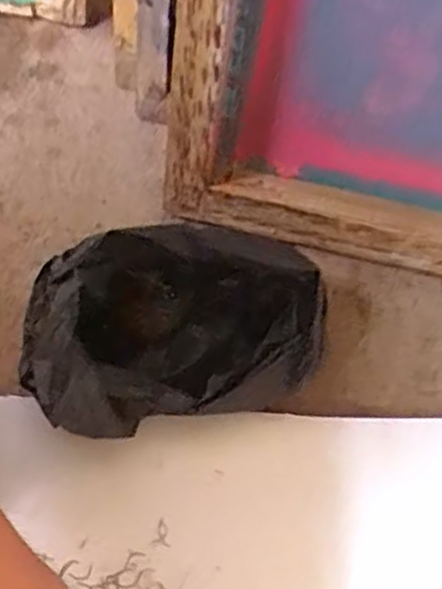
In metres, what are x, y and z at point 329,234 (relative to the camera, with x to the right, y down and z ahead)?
(0.082, -0.044, 0.592)

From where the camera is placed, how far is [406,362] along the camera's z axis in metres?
0.56

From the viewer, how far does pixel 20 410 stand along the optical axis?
49.1 centimetres

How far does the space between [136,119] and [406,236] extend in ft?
0.86

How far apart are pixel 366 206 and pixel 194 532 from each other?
278 mm

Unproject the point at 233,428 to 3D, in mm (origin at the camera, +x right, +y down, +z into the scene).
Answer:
(9, 93, 505)

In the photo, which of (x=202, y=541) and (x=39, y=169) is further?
(x=39, y=169)

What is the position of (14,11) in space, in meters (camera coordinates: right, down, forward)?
(-0.195, -0.262, 0.706)

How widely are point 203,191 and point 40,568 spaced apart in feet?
1.16

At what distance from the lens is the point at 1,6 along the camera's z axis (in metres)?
0.70

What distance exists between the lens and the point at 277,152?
0.62 meters

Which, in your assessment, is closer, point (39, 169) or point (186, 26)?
point (186, 26)

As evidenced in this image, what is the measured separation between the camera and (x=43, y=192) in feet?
2.04

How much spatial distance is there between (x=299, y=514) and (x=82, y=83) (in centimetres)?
43.6

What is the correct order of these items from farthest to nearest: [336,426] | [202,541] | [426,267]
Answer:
[426,267], [336,426], [202,541]

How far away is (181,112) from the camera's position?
54.6cm

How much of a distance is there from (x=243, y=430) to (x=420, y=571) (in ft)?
0.49

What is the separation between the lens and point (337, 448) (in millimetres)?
505

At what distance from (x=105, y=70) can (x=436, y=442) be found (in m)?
0.44

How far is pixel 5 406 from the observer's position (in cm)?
49.0

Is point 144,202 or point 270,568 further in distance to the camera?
point 144,202

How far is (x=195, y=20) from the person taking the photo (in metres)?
0.49

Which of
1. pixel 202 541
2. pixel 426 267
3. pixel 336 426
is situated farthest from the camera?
pixel 426 267
